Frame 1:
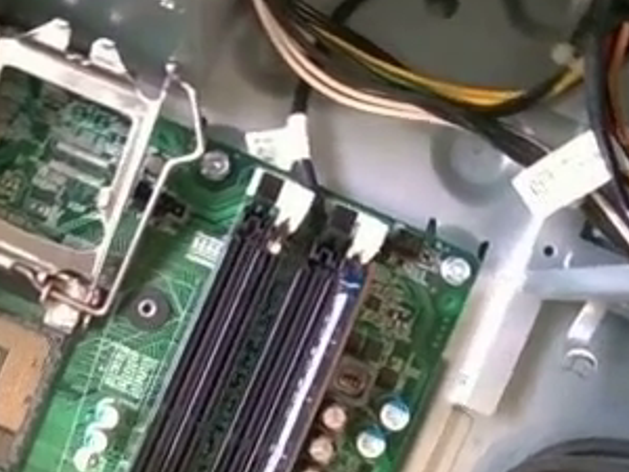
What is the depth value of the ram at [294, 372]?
About 22.2cm
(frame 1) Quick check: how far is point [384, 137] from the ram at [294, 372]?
About 7.3cm
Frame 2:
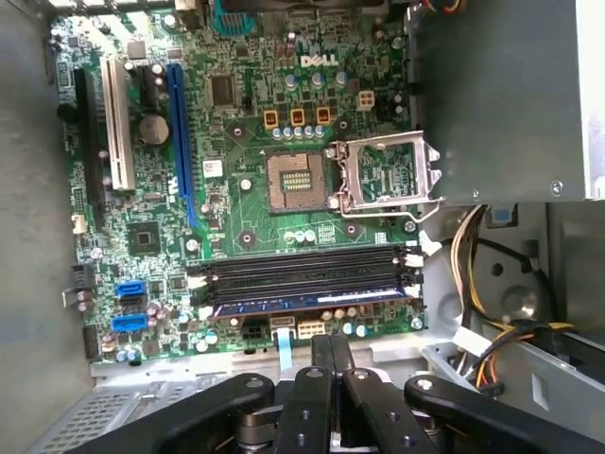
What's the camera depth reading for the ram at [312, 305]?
About 24.7cm
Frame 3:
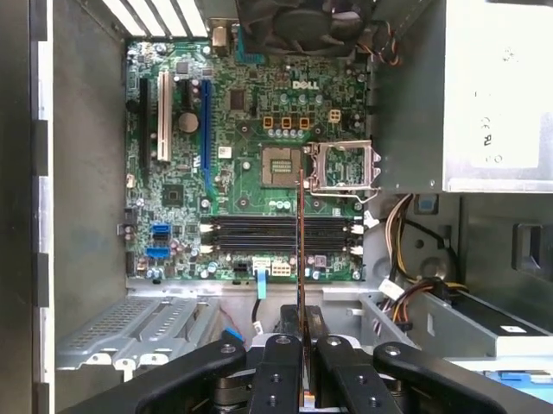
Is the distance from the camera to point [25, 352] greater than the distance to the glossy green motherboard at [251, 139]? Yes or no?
No
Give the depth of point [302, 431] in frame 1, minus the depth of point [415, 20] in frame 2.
-5.4cm
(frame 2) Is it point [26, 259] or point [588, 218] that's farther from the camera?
Point [588, 218]
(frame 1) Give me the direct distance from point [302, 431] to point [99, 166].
About 8.9cm
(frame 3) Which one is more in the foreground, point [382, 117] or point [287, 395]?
Point [287, 395]
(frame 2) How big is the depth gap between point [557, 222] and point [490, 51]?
About 10.1cm
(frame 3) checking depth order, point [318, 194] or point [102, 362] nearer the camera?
Point [102, 362]
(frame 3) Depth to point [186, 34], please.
About 33.5cm
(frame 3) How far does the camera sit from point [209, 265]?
About 34.4cm
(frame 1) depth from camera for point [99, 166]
About 22.3cm
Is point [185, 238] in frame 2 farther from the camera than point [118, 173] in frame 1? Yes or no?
Yes
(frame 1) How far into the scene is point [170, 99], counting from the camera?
About 21.3cm
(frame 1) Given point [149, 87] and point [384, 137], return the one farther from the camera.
Point [384, 137]
